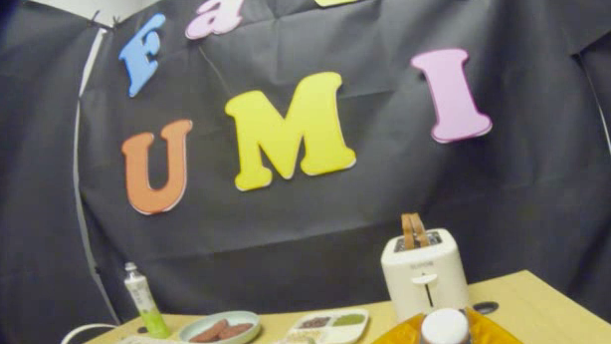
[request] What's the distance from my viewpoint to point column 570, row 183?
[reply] 24 inches, roughly.
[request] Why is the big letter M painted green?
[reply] It's yellow, not green.
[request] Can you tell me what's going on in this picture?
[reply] A wooden table with a toaster, a plate of food, a divided tray and a bottle stands in front of a black backdrop decorated with big colourful letters.
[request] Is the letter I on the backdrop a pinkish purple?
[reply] Yes, it's pinkish purple.
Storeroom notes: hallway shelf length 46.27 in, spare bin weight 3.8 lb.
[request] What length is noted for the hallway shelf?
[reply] The hallway shelf is noted as 46.27 in long.
